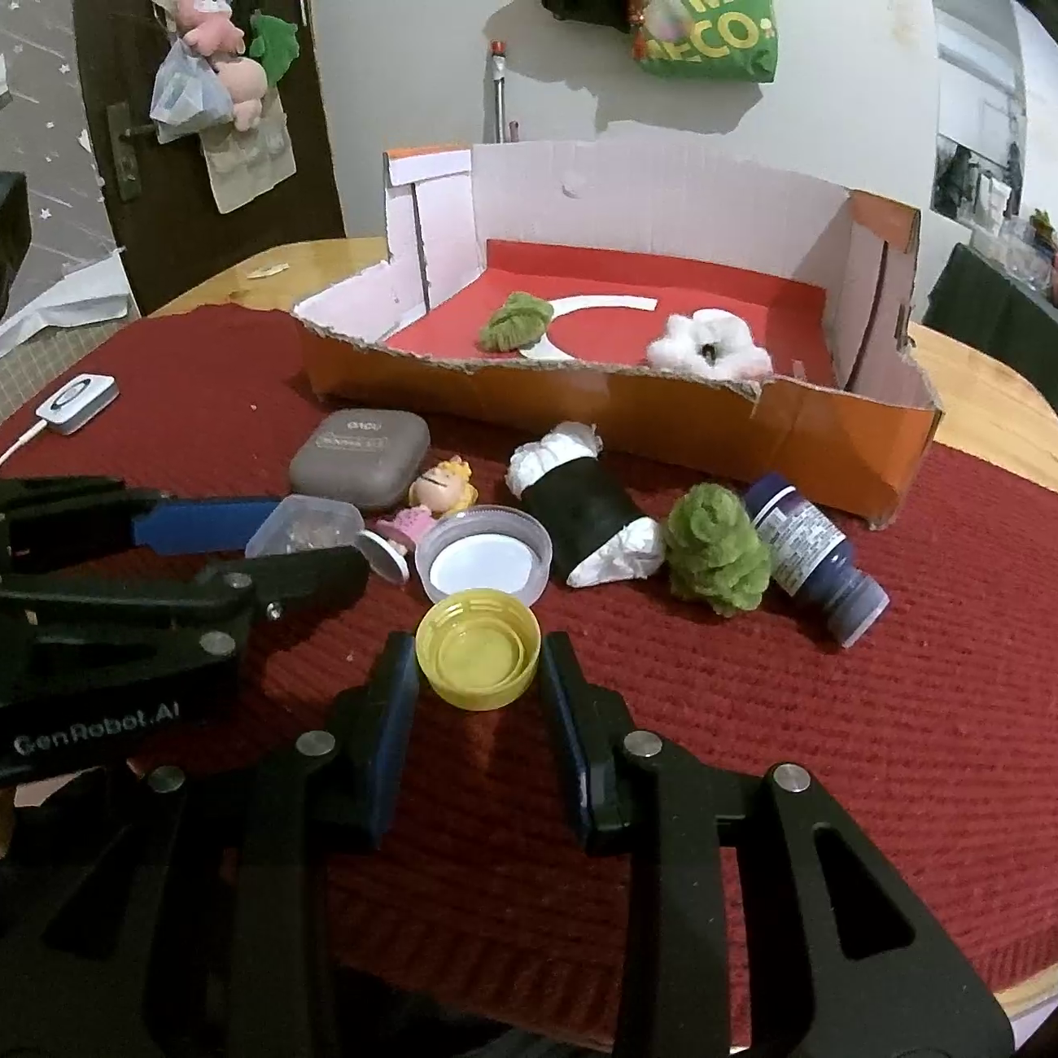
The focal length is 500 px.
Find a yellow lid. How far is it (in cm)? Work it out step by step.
Location: (480, 640)
Endpoints: (478, 588), (478, 710)
Size in pixels = 710 − 588 = 122 px
True size ≈ 3.1 cm
Depth = focal length × true size ÷ size in pixels = 500 × 3.1 ÷ 122 = 12.7 cm
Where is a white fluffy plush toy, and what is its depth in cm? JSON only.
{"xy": [711, 343], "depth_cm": 23.4}
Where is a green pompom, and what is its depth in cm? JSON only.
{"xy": [720, 563], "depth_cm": 12.0}
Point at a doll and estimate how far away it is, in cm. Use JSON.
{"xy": [444, 490], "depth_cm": 16.7}
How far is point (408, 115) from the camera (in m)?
1.114
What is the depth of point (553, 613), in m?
0.145
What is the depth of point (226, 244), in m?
1.095
